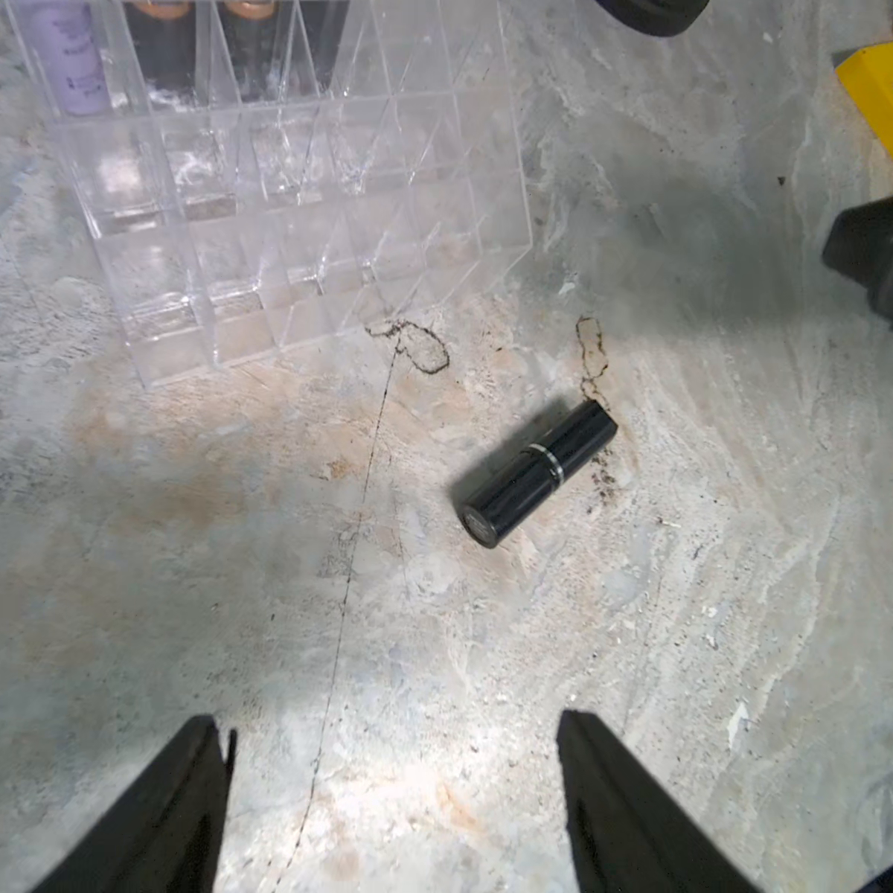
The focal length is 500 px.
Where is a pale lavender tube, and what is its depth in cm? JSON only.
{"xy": [86, 91], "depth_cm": 13.8}
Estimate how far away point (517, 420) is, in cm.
21.8
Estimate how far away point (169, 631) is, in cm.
16.1
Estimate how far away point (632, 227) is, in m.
0.263
